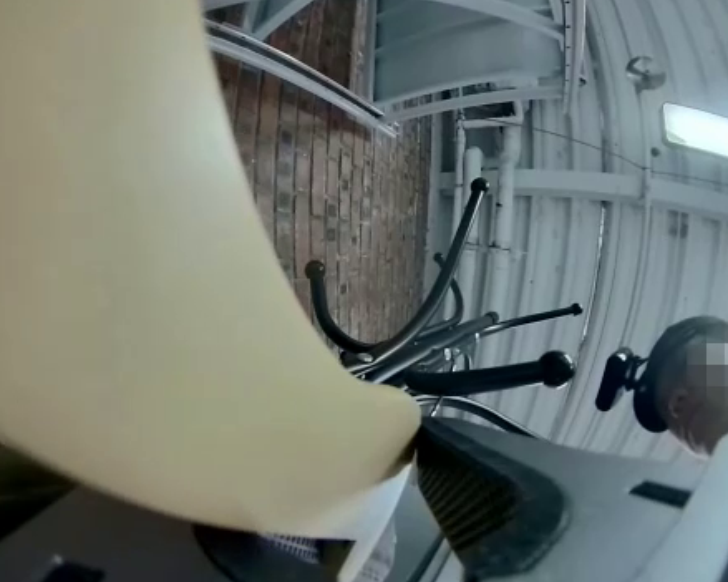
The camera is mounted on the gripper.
* **pixel (324, 138) camera distance:** 0.707 metres
* **range to pixel (584, 191):** 0.974 metres
* **pixel (377, 257) z-depth:** 1.023 metres
